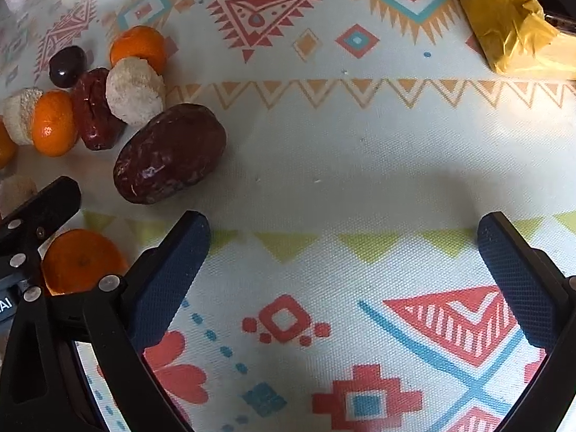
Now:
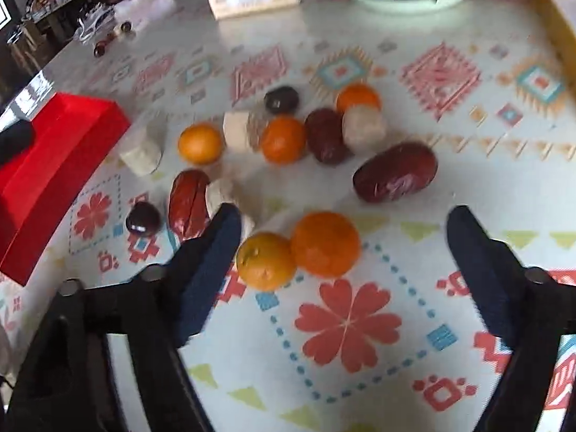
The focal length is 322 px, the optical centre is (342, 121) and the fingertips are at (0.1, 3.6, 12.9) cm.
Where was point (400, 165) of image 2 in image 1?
[159, 142]
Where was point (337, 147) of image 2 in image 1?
[104, 123]
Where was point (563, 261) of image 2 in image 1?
[448, 275]
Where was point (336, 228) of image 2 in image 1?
[73, 253]
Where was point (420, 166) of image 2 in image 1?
[189, 141]
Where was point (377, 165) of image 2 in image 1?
[136, 146]
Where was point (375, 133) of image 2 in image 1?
[145, 95]
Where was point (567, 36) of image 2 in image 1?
out of view
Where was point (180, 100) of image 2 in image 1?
out of view
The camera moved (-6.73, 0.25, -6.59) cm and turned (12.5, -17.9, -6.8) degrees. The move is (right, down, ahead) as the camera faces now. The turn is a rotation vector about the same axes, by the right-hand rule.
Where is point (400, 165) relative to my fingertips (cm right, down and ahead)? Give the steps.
Match in image 1: (159, 142)
Lens distortion: too large to triangulate
Estimated depth ≈ 17.9 cm
Right of the camera = (x - centre x) · depth / focal length = (400 - 342) · 17.9 / 322 = 3.2 cm
Down from the camera = (y - centre y) · depth / focal length = (165 - 121) · 17.9 / 322 = 2.4 cm
Offset = (right, down, depth) - fingertips = (3.2, 2.4, 17.9) - (0.1, 3.6, 12.9) = (3.1, -1.2, 5.0) cm
If I closed now, would that point be between the fingertips? no
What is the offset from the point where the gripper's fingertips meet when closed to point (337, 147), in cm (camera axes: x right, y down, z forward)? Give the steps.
Match in image 1: (104, 123)
Lens distortion: too large to triangulate
Estimated depth ≈ 21.0 cm
Right of the camera = (x - centre x) · depth / focal length = (337 - 342) · 21.0 / 322 = -0.3 cm
Down from the camera = (y - centre y) · depth / focal length = (147 - 121) · 21.0 / 322 = 1.7 cm
Offset = (right, down, depth) - fingertips = (-0.3, 1.7, 21.0) - (0.1, 3.6, 12.9) = (-0.4, -1.9, 8.1) cm
If I closed now, would that point be between the fingertips? no
